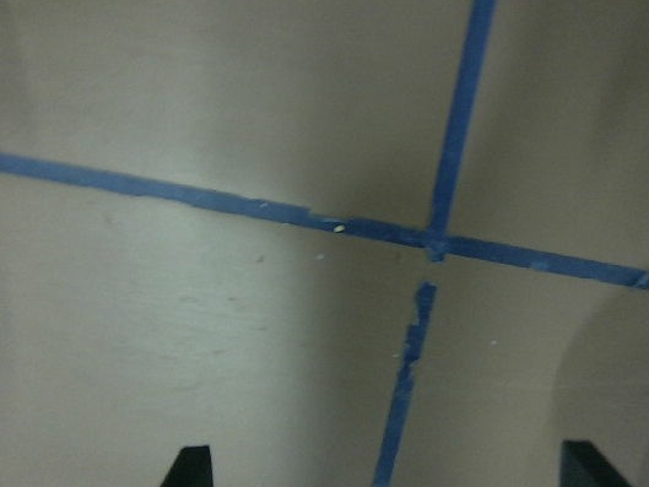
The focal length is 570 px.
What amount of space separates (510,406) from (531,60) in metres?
0.186

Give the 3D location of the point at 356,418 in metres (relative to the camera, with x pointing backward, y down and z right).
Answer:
(-0.326, 0.100, 0.018)

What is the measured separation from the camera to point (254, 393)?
1.059 feet

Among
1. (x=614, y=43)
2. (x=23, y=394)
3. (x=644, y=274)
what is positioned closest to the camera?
(x=614, y=43)

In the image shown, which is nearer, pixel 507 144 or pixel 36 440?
pixel 507 144

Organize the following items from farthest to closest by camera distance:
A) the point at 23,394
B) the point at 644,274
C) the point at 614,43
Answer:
the point at 23,394
the point at 644,274
the point at 614,43

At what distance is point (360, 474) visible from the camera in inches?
13.37

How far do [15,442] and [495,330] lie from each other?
28.4 cm

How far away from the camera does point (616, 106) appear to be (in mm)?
259

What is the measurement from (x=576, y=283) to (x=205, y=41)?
8.51 inches

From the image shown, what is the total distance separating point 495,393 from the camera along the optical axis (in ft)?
1.037

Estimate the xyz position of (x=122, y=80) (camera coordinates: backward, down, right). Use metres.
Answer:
(-0.265, -0.074, -0.092)

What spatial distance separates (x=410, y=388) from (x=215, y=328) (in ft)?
0.368

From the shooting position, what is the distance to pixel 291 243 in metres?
0.290

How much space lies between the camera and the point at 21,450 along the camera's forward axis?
34.4 cm

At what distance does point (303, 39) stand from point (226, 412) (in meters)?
0.206

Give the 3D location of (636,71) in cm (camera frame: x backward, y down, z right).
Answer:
(-25.3, -7.7, 14.0)

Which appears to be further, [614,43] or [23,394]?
[23,394]

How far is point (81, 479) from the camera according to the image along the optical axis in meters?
0.349

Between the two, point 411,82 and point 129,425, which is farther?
point 129,425

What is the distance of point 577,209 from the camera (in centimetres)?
27.7

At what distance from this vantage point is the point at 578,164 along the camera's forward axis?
26.9 cm
